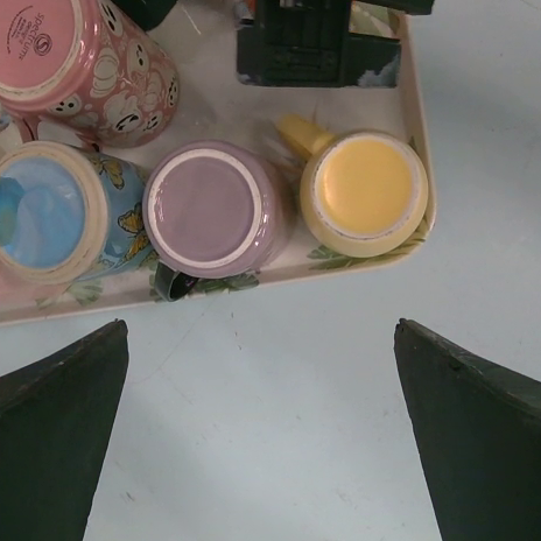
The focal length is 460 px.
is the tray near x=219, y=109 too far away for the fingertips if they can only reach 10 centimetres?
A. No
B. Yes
B
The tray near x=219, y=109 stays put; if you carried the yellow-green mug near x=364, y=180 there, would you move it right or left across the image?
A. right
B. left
B
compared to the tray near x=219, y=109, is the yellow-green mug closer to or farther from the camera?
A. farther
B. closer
B
